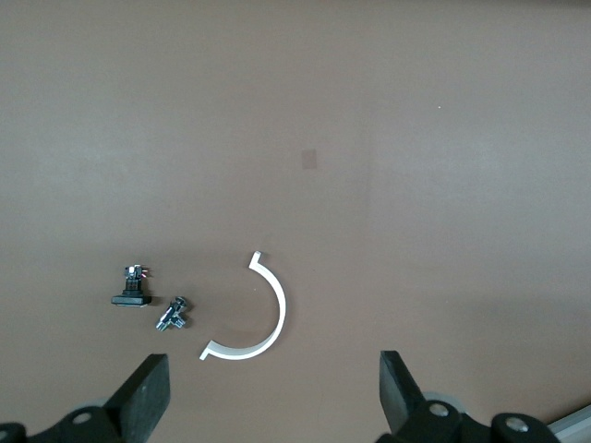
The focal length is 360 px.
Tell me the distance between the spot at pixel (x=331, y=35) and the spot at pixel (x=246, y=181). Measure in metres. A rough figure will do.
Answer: Approx. 0.26 m.
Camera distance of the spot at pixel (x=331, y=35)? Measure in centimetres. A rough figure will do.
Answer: Approx. 54 cm.
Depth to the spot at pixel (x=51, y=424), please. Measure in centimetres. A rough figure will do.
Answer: Approx. 61 cm.
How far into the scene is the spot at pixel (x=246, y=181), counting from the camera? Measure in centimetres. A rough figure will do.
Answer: Approx. 56 cm.
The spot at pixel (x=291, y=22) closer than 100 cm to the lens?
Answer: Yes.
